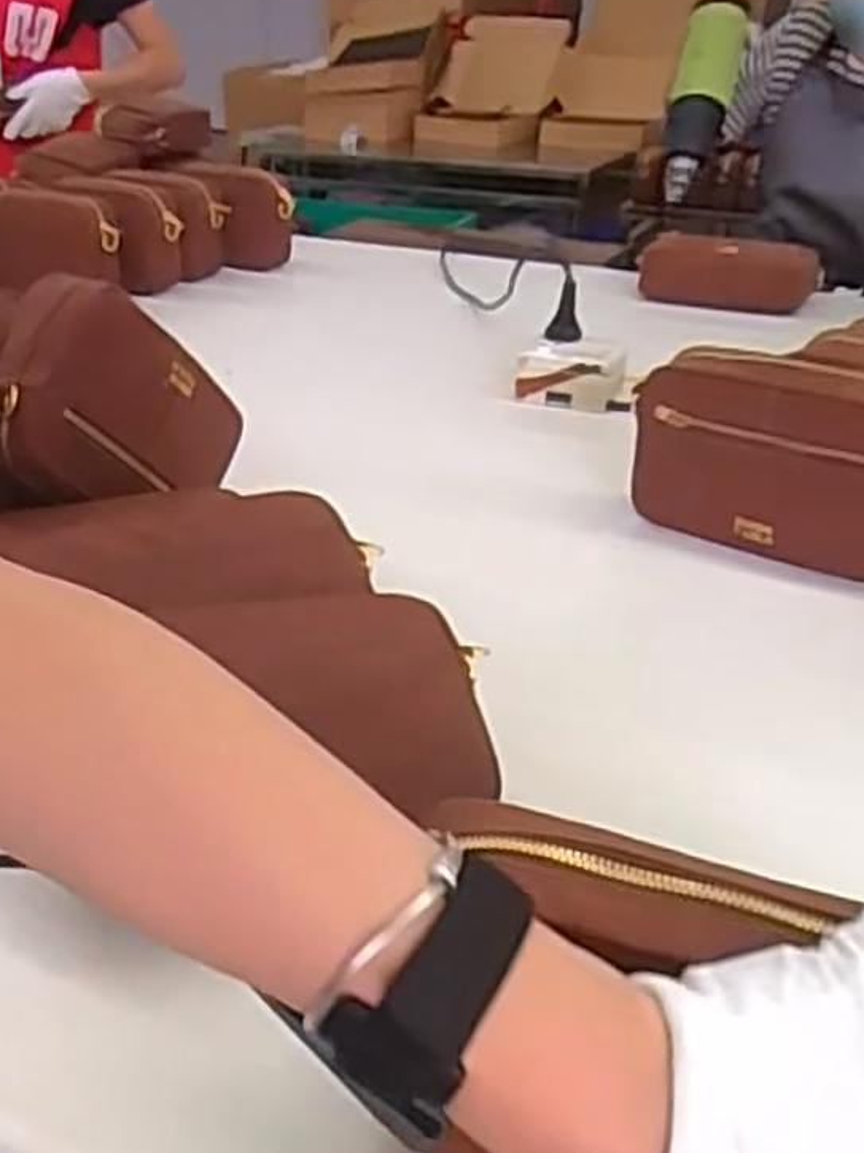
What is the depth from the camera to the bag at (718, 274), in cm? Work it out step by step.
Edge pixels: (637, 264), (818, 283)
Real size parallel to the image plane ≈ 21.6 cm
Size in the image = √((818 − 637)² + (283 − 264)²) = 182 px
Focal length ≈ 1180 px
Depth = focal length × real size / size in the image = 1180 × 21.6 / 182 = 140.0 cm
